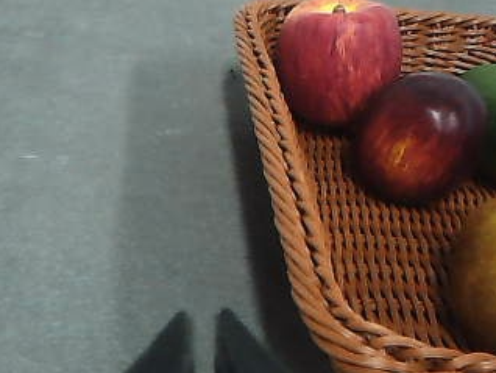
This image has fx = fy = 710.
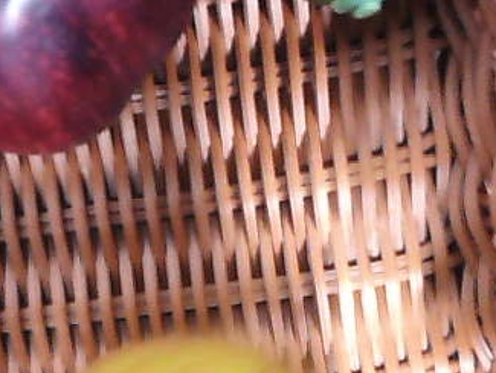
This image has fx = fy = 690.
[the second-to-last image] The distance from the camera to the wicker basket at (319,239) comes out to 23.7 cm.
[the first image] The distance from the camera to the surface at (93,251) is 31.0 cm.
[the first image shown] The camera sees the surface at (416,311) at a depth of 29.8 cm.
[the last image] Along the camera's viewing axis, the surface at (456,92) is 15.2 cm out.
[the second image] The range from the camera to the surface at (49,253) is 16.0 cm.
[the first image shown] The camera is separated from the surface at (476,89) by 38.0 cm.
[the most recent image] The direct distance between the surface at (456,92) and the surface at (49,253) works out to 9.7 cm.
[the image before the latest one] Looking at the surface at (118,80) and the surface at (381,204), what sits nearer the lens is the surface at (381,204).
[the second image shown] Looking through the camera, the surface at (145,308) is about 15.8 cm away.
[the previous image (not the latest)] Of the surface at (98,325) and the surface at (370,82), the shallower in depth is the surface at (98,325).
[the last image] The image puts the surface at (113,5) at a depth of 10.6 cm.
